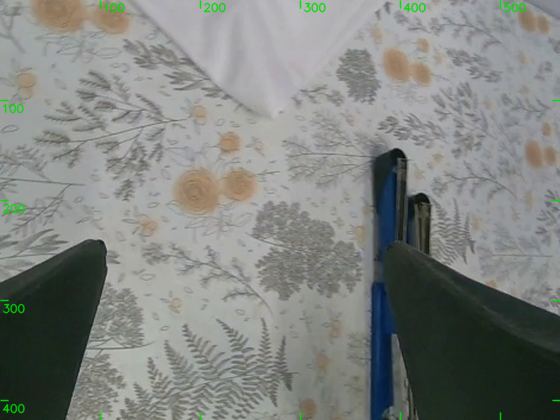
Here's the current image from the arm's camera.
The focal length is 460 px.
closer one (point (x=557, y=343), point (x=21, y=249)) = point (x=557, y=343)
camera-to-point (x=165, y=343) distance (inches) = 14.5
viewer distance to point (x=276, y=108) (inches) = 15.8
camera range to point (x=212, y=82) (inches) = 16.1
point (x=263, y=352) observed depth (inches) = 16.2
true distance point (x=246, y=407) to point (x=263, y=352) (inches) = 1.8
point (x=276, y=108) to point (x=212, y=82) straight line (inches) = 2.5
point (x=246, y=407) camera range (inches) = 15.7
